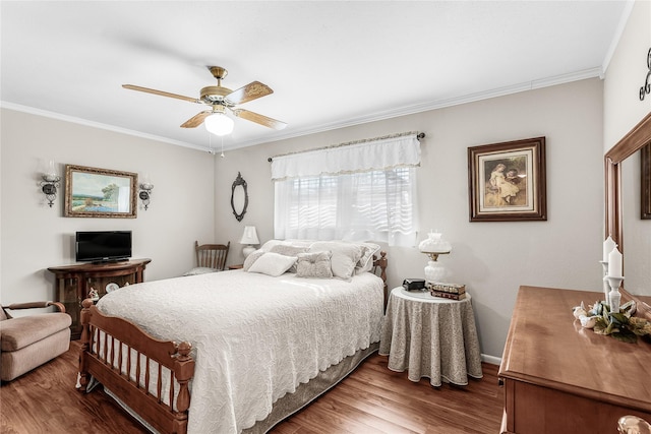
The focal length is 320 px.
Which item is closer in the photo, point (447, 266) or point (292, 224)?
point (447, 266)

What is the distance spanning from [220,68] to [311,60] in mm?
730

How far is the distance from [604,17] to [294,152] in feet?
10.7

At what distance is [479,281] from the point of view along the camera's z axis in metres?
3.03

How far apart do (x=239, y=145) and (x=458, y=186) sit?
338cm

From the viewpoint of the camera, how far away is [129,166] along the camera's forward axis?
14.2 feet

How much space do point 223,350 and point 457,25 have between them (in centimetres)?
240

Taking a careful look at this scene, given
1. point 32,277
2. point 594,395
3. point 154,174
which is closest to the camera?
point 594,395

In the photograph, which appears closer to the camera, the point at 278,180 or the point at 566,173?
the point at 566,173

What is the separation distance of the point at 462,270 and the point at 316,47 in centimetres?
241

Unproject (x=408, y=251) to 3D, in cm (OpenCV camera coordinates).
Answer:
(90, 38, 344)

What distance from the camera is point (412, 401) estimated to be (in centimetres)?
234

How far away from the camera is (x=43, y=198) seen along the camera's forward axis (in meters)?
3.56

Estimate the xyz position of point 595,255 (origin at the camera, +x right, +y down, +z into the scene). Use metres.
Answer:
(2.19, 0.31, 2.56)

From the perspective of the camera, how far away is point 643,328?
3.96 ft

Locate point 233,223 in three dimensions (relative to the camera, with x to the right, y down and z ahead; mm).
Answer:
(-1488, 99, 5102)

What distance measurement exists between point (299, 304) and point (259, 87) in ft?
5.14

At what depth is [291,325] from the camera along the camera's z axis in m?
2.17

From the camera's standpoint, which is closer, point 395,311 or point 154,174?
point 395,311

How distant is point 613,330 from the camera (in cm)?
125

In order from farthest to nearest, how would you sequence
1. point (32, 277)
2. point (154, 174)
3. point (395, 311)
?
point (154, 174)
point (32, 277)
point (395, 311)

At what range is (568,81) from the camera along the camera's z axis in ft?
8.73

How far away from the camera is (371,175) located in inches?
145
